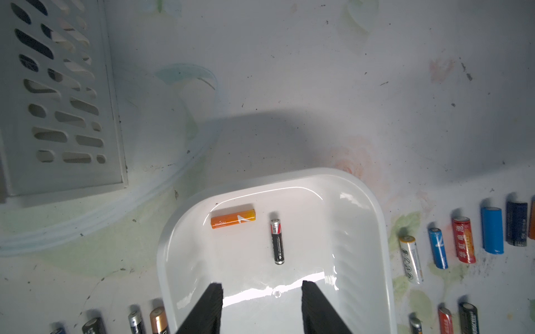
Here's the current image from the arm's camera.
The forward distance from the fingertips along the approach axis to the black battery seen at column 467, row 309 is 0.07 metres.
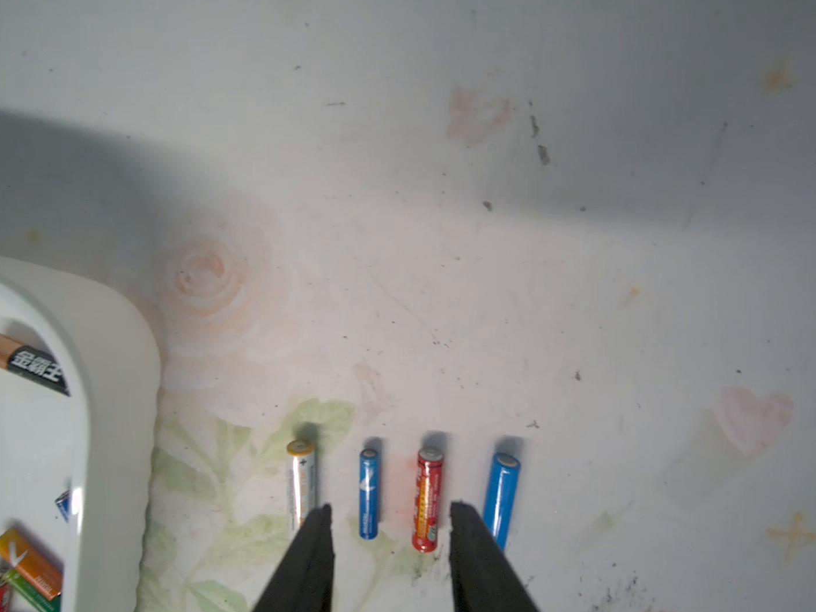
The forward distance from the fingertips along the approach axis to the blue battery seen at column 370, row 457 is 0.08 metres.
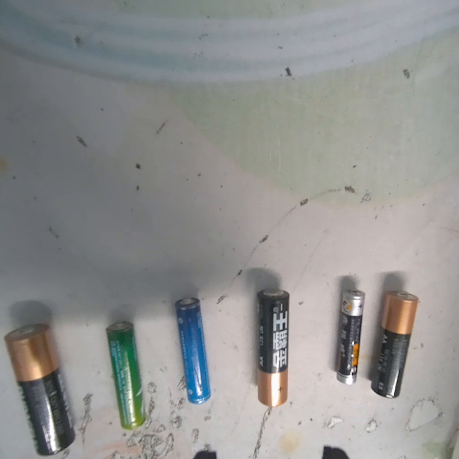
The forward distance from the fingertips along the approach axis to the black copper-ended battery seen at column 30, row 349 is 0.03 metres.
